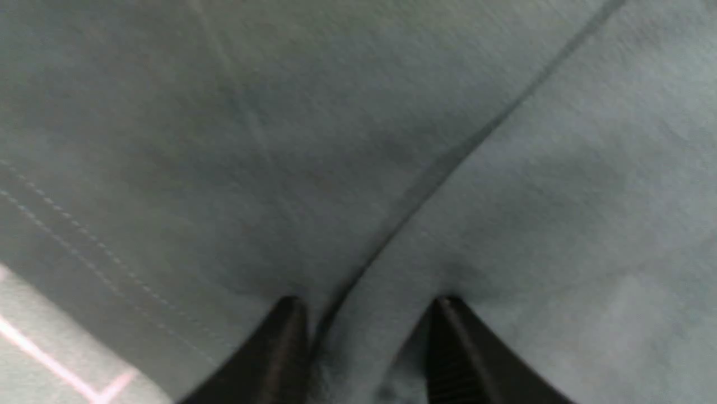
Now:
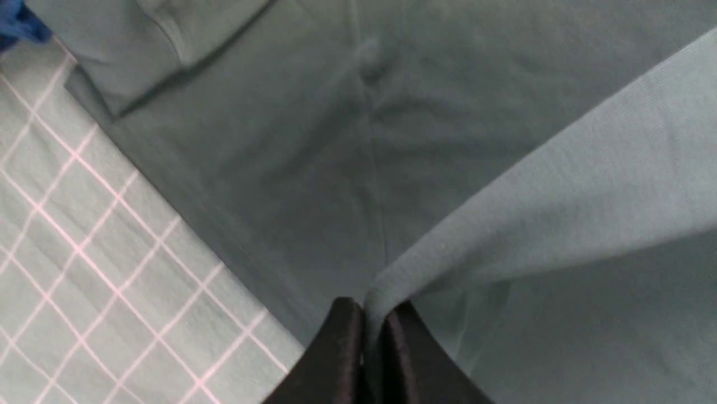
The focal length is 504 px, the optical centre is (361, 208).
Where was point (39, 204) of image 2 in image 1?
out of view
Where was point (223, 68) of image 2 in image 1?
out of view
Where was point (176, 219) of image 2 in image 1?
out of view
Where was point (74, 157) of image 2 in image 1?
out of view
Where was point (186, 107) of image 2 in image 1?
out of view
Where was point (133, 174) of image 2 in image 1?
out of view
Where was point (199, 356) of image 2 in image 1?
out of view
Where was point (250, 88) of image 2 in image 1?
out of view
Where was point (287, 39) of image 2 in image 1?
out of view
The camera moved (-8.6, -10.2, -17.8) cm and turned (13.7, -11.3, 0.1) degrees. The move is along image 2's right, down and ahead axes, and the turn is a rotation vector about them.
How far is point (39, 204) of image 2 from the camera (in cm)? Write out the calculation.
Match in image 1: out of view, so can't triangulate
Depth ≈ 34.0 cm
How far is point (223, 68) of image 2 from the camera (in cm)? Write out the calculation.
Match in image 1: out of view, so can't triangulate
Depth ≈ 29.3 cm
